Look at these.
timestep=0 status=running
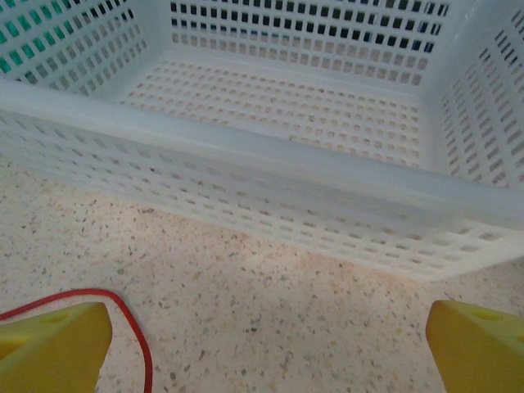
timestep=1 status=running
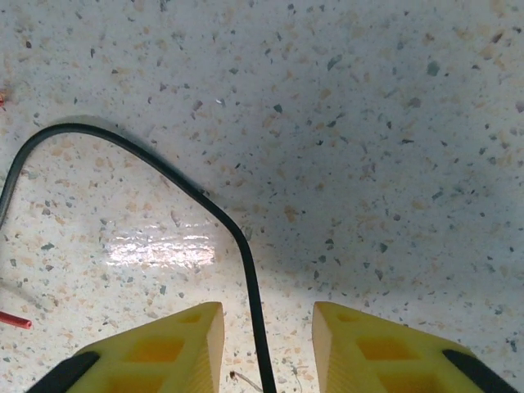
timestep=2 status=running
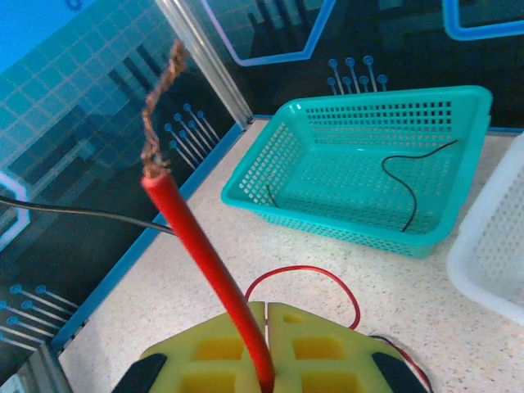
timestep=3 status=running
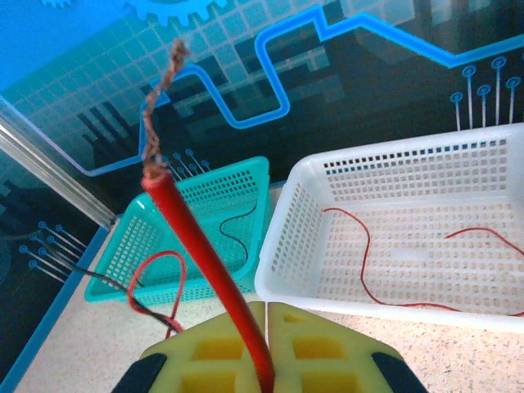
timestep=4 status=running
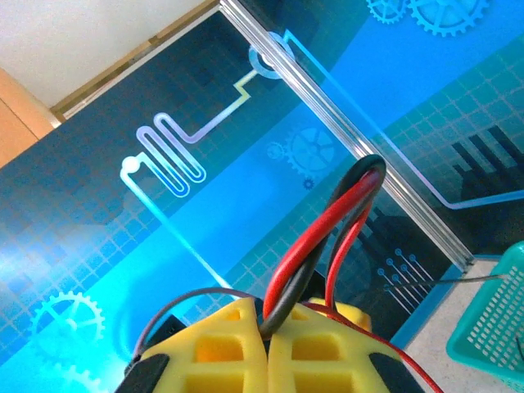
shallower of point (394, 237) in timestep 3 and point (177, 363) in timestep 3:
point (177, 363) in timestep 3
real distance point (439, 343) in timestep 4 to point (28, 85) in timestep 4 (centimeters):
254.5
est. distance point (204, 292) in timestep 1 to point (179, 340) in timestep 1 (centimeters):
5.1
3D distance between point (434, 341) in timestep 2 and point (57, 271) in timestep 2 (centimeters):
70.9
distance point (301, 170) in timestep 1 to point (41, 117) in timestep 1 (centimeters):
9.1
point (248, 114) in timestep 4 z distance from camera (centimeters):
83.2
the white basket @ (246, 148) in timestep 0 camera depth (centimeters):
9.5
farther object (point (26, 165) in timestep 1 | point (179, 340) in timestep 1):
point (26, 165) in timestep 1
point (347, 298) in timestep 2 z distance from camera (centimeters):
43.9
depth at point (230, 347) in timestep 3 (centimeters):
7.1
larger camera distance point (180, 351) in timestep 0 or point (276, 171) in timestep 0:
point (180, 351) in timestep 0
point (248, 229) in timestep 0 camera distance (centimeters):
18.2
